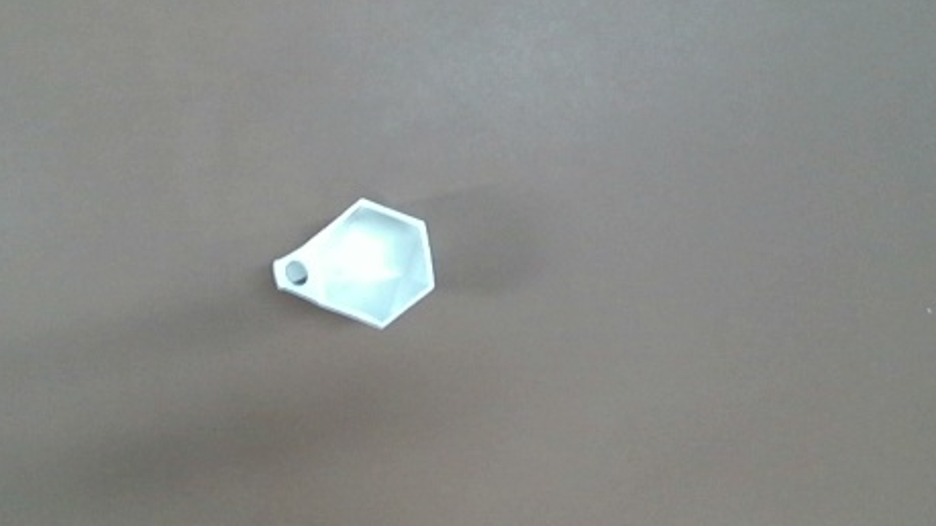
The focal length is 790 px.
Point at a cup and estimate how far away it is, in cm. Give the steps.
Position in the image: (361, 266)
Opposite edges: (315, 304), (426, 224)
Apparent size = sqrt((426 - 315)**2 + (304 - 224)**2) = 137 px
Real size ~ 10.8 cm
Depth = focal length * real size / apparent size = 790 * 10.8 / 137 = 62.3 cm
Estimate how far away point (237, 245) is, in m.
0.636
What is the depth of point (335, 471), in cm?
66.3
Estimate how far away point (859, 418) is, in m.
0.652
